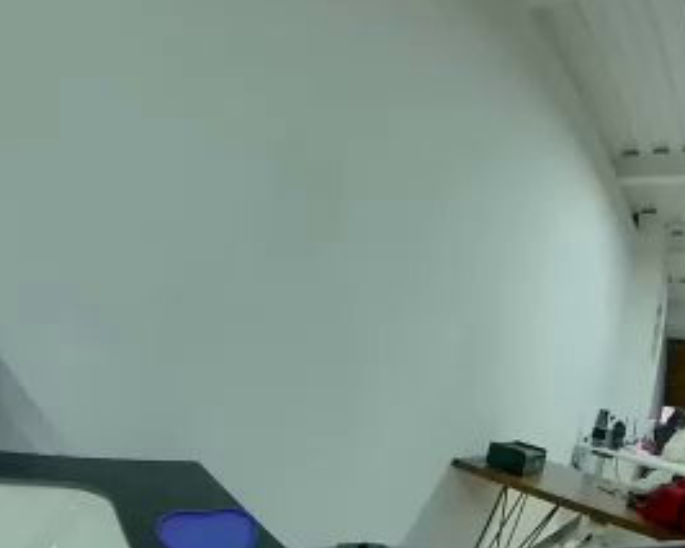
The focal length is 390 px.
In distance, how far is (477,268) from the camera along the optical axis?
1267 millimetres

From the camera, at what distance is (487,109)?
1.345 m

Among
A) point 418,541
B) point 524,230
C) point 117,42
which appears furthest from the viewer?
point 524,230

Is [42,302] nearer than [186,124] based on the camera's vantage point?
Yes

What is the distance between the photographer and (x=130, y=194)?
0.606 m

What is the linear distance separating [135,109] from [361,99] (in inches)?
21.07

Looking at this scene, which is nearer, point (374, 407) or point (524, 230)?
point (374, 407)

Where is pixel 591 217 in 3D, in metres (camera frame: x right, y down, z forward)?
(1.477, -0.394, 2.141)

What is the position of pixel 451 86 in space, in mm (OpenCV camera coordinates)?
(338, -607, 1202)

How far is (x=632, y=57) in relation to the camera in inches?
72.28

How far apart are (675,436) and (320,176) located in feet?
9.125

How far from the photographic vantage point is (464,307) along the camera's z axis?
1215 millimetres

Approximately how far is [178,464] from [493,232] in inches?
47.49

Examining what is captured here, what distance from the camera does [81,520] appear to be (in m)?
0.387

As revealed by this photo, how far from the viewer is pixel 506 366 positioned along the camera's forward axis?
1.410m

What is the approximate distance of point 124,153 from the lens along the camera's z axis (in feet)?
1.973

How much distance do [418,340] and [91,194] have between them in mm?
848

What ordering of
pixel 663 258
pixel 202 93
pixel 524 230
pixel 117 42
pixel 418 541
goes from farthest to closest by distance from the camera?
1. pixel 663 258
2. pixel 524 230
3. pixel 418 541
4. pixel 202 93
5. pixel 117 42

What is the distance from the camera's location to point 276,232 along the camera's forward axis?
786 millimetres

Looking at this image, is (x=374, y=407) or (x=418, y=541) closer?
(x=374, y=407)

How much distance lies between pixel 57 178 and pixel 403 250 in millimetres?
776

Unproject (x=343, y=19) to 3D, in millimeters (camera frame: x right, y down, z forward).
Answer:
(1, -636, 922)

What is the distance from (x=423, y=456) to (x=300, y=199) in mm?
825
